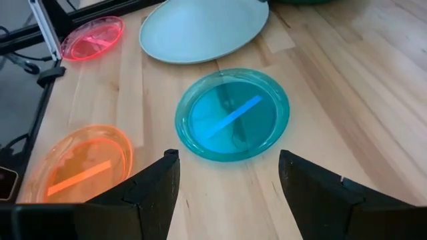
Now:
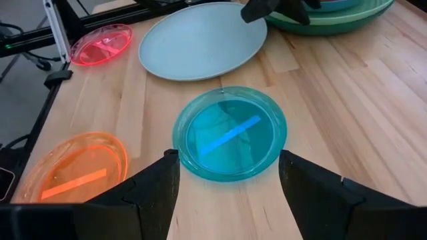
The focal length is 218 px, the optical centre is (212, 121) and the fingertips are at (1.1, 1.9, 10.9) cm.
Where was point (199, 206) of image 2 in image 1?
[207, 187]
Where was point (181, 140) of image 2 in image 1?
[184, 125]
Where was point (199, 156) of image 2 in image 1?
[204, 138]
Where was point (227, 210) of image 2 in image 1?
[237, 188]
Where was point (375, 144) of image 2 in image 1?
[377, 113]
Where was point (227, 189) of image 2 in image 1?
[235, 168]
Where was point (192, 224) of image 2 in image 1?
[202, 204]
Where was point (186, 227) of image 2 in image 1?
[197, 208]
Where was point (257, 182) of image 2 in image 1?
[264, 158]
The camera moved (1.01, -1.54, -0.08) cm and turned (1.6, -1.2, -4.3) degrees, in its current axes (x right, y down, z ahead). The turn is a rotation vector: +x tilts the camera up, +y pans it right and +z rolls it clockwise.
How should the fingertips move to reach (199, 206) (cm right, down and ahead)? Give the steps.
Same point in image 1: (207, 187)
Lens distortion: small
With the camera's turn undone = (207, 187) rotated by (-1.6, 1.2, 4.3) degrees = (206, 193)
Shift in y = 193 − 206 = -13 px
Pixels from centre = 193 − 121 = 72 px
Depth = (focal length × move down − pixels from centre × move ahead) / shift = (218 × (-1.54) − 72 × (-0.08)) / (-13) = (-335.72 − (-5.76)) / (-13) = -329.96 / (-13) = 25.4 cm
Right of the camera = (x − centre x) × depth / focal length = (199 − 212) × 25.4 / 218 = -1.5 cm
Down from the camera = (y − centre y) × depth / focal length = (206 − 121) × 25.4 / 218 = 9.9 cm
Offset = (right, down, depth) − fingertips = (-1.5, 9.9, 25.4) − (1.1, 1.9, 10.9) = (-2.6, 8.0, 14.5) cm
Is that point where the fingertips would close? no
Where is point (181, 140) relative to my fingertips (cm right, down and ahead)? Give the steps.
Same point in image 1: (184, 125)
Lens distortion: small
With the camera's turn undone = (184, 125) rotated by (-1.6, 1.2, 4.3) degrees = (188, 129)
Shift in y = 129 − 140 = -11 px
Pixels from centre = 129 − 121 = 8 px
Depth = (focal length × move down − pixels from centre × move ahead) / shift = (218 × (-1.54) − 8 × (-0.08)) / (-11) = (-335.72 − (-0.64)) / (-11) = -335.08 / (-11) = 30.5 cm
Right of the camera = (x − centre x) × depth / focal length = (181 − 212) × 30.5 / 218 = -4.3 cm
Down from the camera = (y − centre y) × depth / focal length = (140 − 121) × 30.5 / 218 = 2.7 cm
Offset = (right, down, depth) − fingertips = (-4.3, 2.7, 30.5) − (1.1, 1.9, 10.9) = (-5.4, 0.8, 19.6) cm
Is that point where the fingertips would close? no
